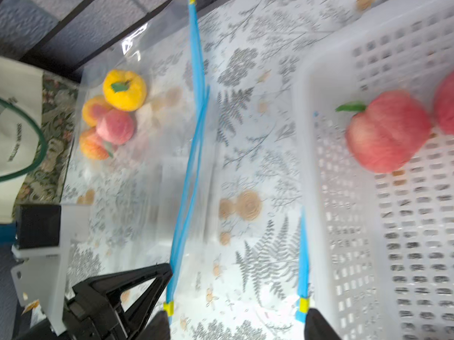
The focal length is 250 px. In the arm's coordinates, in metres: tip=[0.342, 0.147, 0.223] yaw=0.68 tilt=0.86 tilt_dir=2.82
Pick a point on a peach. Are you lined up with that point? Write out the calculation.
Peach: at (386, 131)
Going straight down, the gripper lands at: (314, 286)
Gap right in the picture ≈ 0.057 m
Gap up in the picture ≈ 0.116 m
Picture right, in the arm's axes = (cos(yaw), sin(yaw)) = (cos(0.68), sin(0.68)) = (0.778, 0.629)
Picture up, in the arm's axes = (-sin(yaw), cos(yaw)) = (-0.629, 0.778)
Move = gap right × picture right + gap up × picture up = 0.057 × (0.778, 0.629) + 0.116 × (-0.629, 0.778) = (-0.029, 0.126) m
New position = tip + move = (0.342, 0.147) + (-0.029, 0.126) = (0.313, 0.273) m
Distance to move = √((-0.029)² + 0.126²) = 0.129 m
Lined up (within 0.02 m)? 0.129 ≥ 0.02, so no
